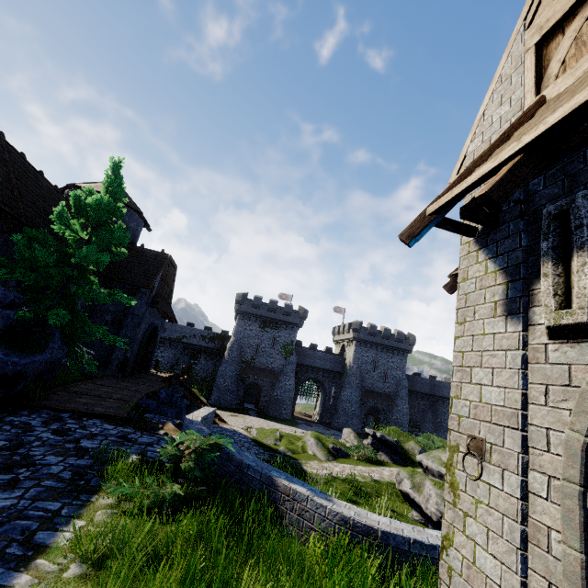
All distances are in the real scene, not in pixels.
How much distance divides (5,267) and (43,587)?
34.2 ft

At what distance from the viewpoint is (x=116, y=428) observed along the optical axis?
8.51 m

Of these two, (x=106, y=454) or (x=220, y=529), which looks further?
(x=106, y=454)

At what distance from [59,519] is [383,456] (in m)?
18.0

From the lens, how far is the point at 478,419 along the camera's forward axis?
3156 millimetres

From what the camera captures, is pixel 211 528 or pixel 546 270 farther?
pixel 211 528

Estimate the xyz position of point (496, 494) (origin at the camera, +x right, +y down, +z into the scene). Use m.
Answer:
(1.90, 1.89, 2.76)

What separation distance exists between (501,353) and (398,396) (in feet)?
166

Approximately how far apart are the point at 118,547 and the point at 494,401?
188 inches

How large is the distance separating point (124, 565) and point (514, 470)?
428cm

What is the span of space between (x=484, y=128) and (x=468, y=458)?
4.38 m

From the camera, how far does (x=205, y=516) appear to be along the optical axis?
181 inches

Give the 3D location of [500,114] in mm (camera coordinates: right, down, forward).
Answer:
(2794, -2433, 3982)

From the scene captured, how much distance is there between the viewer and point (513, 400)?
283cm

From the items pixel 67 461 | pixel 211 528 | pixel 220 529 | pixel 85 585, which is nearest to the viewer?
pixel 85 585

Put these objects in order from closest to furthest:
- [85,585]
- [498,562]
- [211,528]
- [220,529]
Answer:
[498,562] → [85,585] → [211,528] → [220,529]

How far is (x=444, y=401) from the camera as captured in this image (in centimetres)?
4950

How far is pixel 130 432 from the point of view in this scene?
27.8 feet

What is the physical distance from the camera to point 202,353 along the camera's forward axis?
4678 cm

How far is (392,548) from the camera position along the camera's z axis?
432 centimetres

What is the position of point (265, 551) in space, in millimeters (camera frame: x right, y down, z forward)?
(-406, 3732, 4258)

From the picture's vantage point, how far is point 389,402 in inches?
1863
